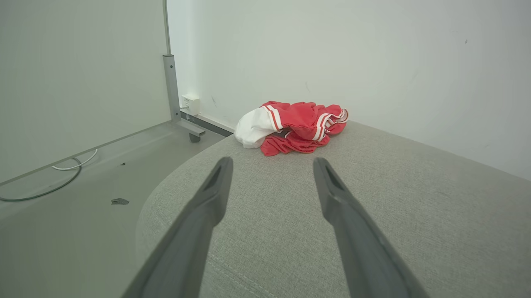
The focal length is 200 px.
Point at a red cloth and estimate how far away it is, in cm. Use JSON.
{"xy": [305, 121], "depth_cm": 33.0}
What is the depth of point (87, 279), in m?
0.443
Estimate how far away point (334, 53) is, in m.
0.651
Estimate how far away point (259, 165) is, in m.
0.324
